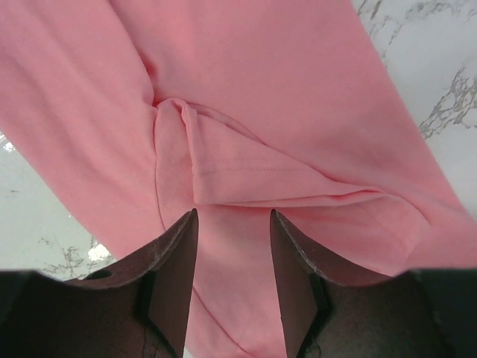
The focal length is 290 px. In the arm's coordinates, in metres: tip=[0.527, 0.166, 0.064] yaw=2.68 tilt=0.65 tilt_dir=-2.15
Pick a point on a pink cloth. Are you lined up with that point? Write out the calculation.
Pink cloth: at (151, 110)
Spot straight below the gripper: (229, 204)
Gap right in the image ~ -0.045 m
Gap up in the image ~ 0.056 m
Image right, in the arm's axes = (cos(yaw), sin(yaw)) = (cos(2.68), sin(2.68)) = (-0.895, 0.445)
Image up, in the arm's axes = (-sin(yaw), cos(yaw)) = (-0.445, -0.895)
Move = gap right * image right + gap up * image up = -0.045 * (-0.895, 0.445) + 0.056 * (-0.445, -0.895) = (0.015, -0.070) m
New position = tip + move = (0.527, 0.166) + (0.015, -0.070) = (0.542, 0.096) m
Distance to move = sqrt(0.015**2 + (-0.070)**2) = 0.072 m
Lined up (within 0.02 m)? 0.072 >= 0.02, so no
